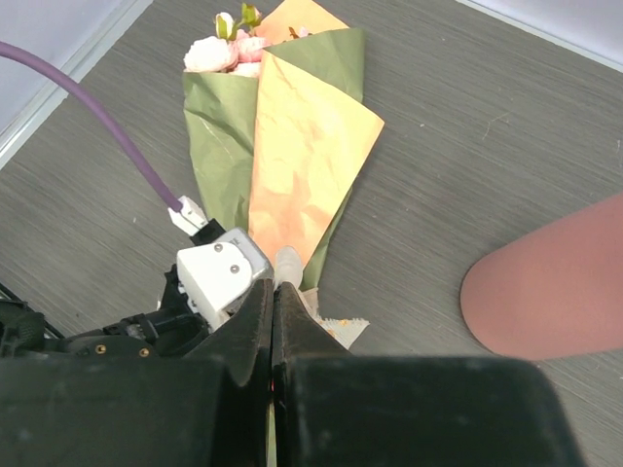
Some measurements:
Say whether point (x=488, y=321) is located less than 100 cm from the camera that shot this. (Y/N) Y
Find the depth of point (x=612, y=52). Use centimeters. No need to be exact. Close to 60 cm.
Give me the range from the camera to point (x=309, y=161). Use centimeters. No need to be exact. 45 cm, roughly.
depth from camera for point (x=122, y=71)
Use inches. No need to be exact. Somewhere near 24 in.
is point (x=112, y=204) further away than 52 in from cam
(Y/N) N
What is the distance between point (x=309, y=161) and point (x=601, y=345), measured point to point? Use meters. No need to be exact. 0.30 m
